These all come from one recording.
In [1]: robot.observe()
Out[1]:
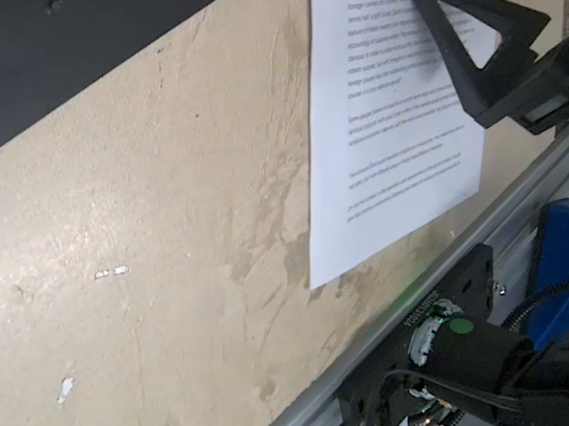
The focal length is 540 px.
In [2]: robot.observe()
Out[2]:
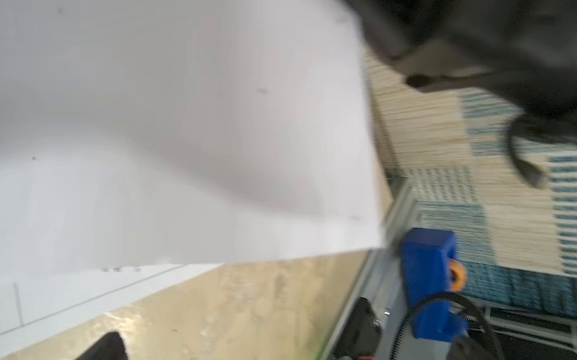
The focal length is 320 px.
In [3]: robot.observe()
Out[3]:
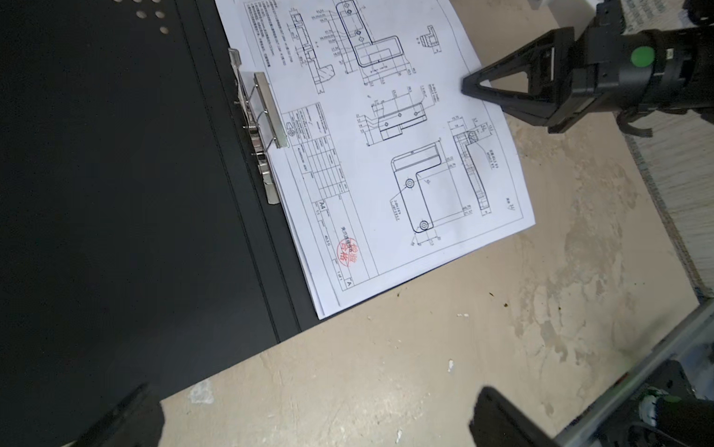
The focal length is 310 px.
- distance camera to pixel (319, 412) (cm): 25
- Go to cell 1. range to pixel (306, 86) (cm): 29
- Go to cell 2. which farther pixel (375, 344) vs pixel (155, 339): pixel (375, 344)
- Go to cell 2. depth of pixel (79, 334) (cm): 19
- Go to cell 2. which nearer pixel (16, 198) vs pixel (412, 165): pixel (16, 198)
